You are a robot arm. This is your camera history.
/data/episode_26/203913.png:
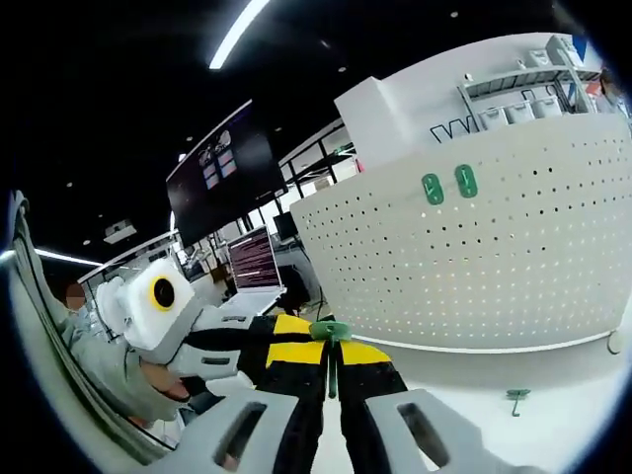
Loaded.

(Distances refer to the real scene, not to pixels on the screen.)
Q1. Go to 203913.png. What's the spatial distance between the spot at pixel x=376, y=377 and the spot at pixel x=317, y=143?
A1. 445.9 cm

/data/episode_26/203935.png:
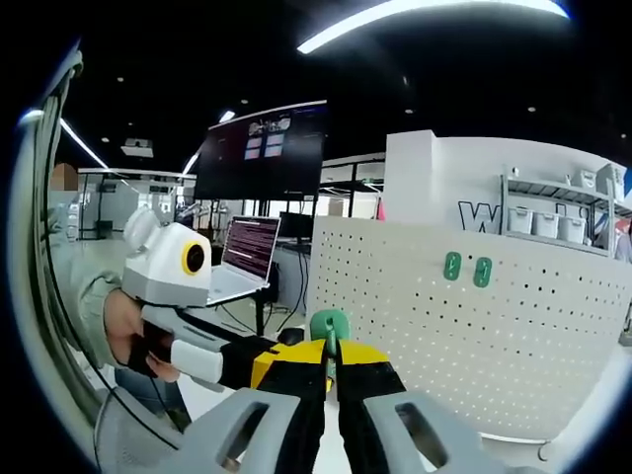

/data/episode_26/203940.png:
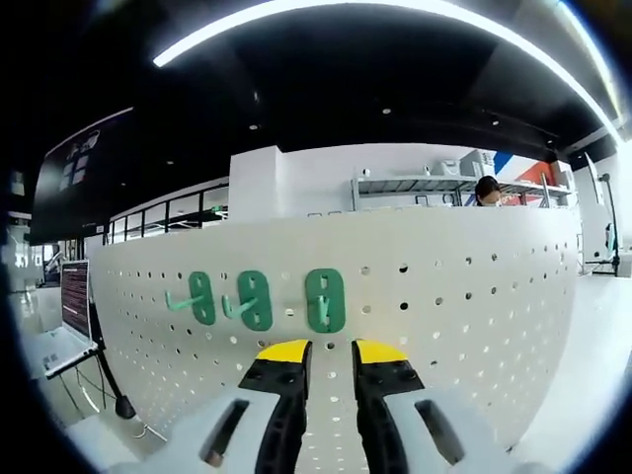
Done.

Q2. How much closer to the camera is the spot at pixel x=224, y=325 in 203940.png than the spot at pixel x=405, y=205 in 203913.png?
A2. 15.6 cm

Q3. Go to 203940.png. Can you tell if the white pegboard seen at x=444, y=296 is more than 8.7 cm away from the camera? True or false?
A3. true

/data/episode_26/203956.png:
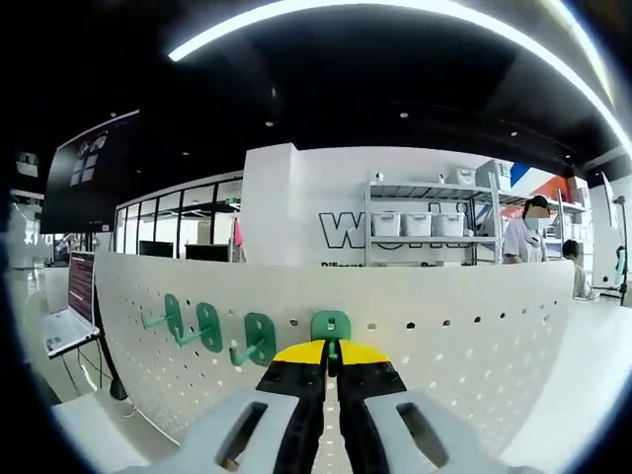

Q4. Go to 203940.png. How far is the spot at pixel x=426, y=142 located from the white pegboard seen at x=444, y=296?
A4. 320.1 cm

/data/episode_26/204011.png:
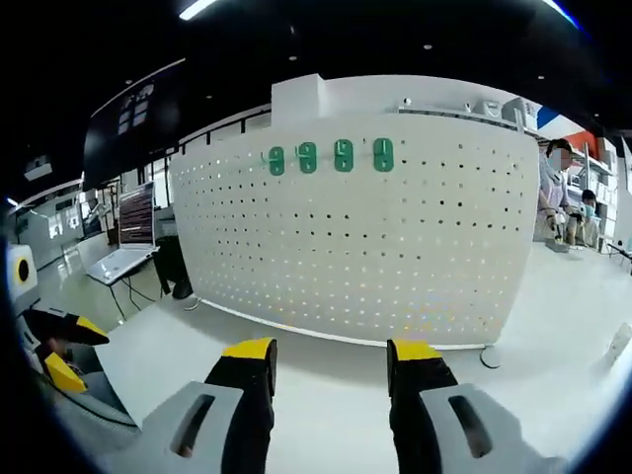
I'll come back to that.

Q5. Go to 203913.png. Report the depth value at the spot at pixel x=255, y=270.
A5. 79.1 cm

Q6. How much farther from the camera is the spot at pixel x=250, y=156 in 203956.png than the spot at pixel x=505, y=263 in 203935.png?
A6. 247.5 cm

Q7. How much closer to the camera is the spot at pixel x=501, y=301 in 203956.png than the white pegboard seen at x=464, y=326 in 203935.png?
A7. 14.8 cm

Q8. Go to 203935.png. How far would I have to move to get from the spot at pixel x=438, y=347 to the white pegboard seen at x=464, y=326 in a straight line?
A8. 5.8 cm

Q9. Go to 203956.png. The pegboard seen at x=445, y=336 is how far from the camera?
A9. 11.5 cm

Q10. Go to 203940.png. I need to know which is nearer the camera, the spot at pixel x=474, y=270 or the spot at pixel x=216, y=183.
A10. the spot at pixel x=474, y=270

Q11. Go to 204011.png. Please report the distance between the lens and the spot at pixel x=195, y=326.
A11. 37.7 cm

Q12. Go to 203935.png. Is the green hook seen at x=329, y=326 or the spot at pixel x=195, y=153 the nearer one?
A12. the green hook seen at x=329, y=326

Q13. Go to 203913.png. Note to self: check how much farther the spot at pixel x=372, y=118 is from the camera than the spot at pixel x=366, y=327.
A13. 190.9 cm

